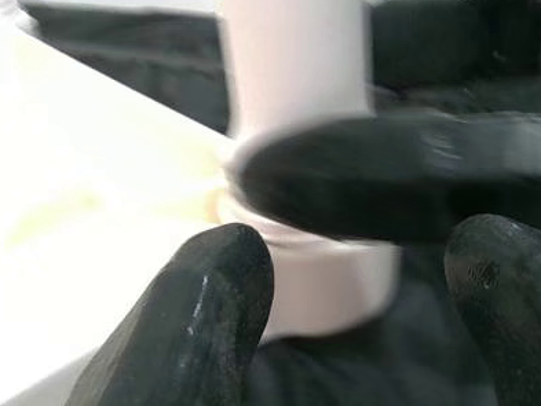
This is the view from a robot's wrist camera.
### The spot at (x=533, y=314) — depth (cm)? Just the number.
6.7

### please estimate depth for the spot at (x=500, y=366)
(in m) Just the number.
0.078

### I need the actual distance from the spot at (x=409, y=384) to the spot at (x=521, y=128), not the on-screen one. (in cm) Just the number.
8.7

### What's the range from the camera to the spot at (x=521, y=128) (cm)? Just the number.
9.5

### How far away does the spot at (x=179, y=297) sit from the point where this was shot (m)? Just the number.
0.069

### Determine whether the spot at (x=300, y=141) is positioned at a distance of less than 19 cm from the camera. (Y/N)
Y

